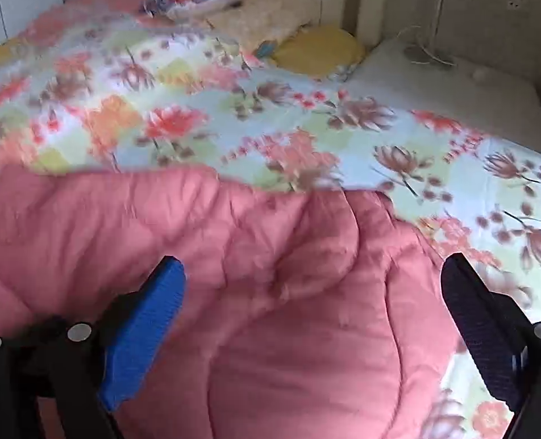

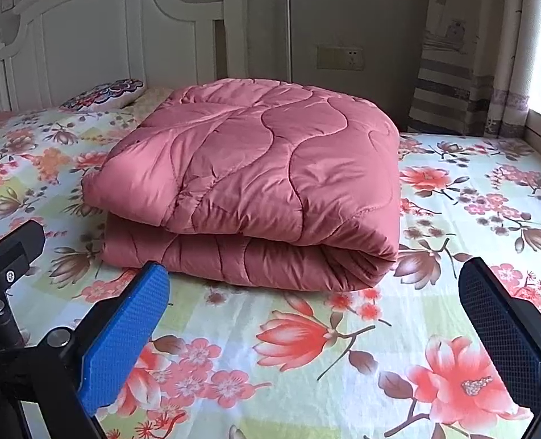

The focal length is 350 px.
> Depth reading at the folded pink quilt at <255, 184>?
9.3 in
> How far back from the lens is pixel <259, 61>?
48.8 in
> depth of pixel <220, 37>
47.0 in
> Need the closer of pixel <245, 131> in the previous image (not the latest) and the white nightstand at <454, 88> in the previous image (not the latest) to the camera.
pixel <245, 131> in the previous image (not the latest)
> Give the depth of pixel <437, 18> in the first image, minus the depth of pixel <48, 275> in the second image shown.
19.6 in
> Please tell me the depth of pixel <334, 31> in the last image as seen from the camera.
44.3 in
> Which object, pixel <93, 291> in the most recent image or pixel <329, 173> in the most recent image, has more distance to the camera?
pixel <93, 291> in the most recent image
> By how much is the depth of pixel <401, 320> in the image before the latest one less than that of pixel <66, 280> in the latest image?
6.4 in
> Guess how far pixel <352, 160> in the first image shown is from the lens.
14.1 in
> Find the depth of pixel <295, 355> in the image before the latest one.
4.8 in
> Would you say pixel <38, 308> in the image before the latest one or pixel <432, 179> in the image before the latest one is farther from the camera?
pixel <432, 179> in the image before the latest one
